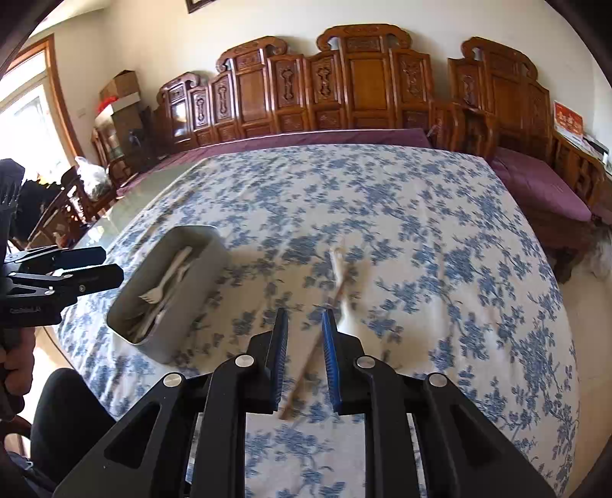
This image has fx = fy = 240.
### Is point (367, 223) or point (365, 114) the nearer one?
point (367, 223)

### Which would the camera see as farther away: point (407, 97) or point (154, 183)?
point (407, 97)

### If I'm looking through this camera, how far away is point (483, 298)?
0.231 meters

### Point (483, 298) to point (301, 413), how far?
0.252 meters

### For this image, determine the depth of point (270, 324).
0.266 meters

### Distance of point (301, 413) from the lens?
0.189 meters

### How far does point (154, 183) sit from point (270, 324)?
0.846 meters

